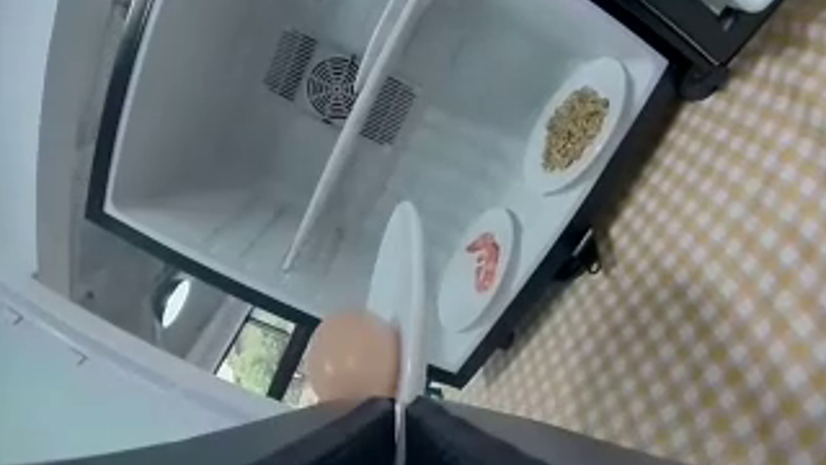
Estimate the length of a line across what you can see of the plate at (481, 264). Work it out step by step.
Physical size ≈ 15.2 cm
Edge pixels: (443, 323), (511, 216)
Size in the image = √((511 - 443)² + (323 - 216)²) = 127 px
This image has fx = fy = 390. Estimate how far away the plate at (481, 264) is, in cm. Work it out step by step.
Distance = focal length × physical size / size in the image = 390 × 15.2 / 127 = 46.7 cm
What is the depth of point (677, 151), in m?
0.310
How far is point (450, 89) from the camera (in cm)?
49.8
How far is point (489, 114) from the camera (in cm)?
50.7
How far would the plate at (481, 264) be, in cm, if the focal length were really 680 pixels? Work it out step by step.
Distance = focal length × physical size / size in the image = 680 × 15.2 / 127 = 81.4 cm
